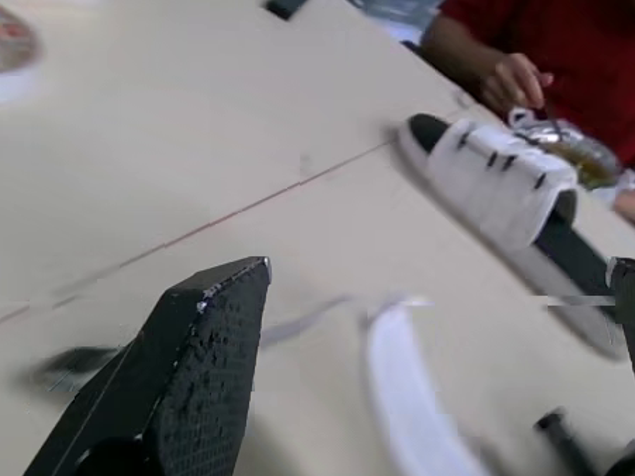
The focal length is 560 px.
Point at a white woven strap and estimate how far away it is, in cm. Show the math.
Pixel: (504, 185)
Opposite edges: (445, 134), (548, 218)
Apparent size = sqrt((548 - 445)^2 + (218 - 134)^2) = 133 px
Real size: about 10.4 cm
Depth = focal length * real size / apparent size = 560 * 10.4 / 133 = 43.8 cm
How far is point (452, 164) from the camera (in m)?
0.439
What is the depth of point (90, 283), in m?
0.231
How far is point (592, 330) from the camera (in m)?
0.410
